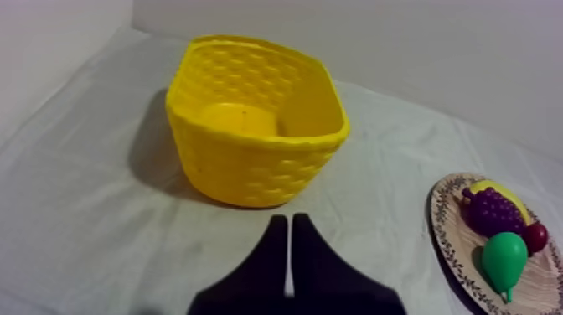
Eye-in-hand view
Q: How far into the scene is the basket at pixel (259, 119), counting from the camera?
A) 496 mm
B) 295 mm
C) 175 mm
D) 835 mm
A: A
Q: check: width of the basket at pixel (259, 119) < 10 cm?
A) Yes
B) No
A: B
